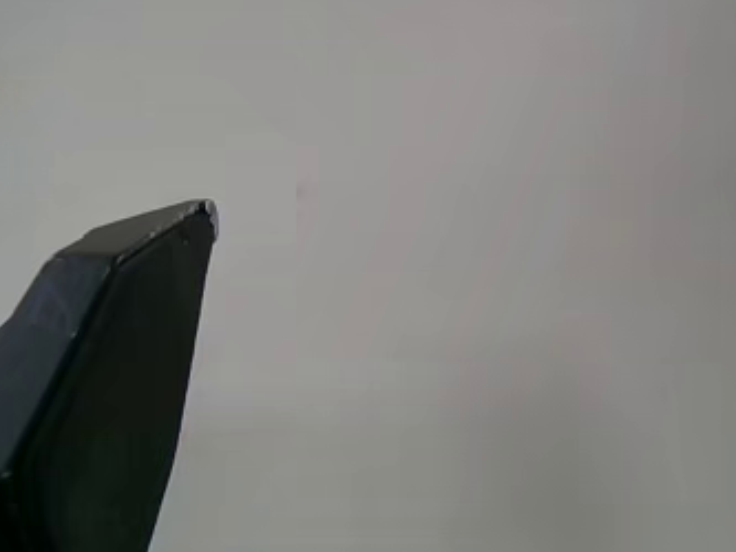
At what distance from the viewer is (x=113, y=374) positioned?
7.5 centimetres

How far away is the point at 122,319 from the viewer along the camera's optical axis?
0.077 m

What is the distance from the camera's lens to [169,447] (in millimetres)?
91

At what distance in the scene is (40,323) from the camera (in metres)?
0.072

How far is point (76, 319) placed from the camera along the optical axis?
7.1cm

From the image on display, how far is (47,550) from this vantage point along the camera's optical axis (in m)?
0.066

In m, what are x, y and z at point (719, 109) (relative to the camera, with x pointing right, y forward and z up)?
(0.090, 0.213, 0.042)

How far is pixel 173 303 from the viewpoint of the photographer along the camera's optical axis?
91 millimetres

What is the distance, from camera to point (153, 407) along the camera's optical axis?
3.34 inches

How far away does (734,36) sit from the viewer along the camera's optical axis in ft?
0.742

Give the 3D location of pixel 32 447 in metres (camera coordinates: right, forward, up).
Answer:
(-0.023, 0.063, -0.012)
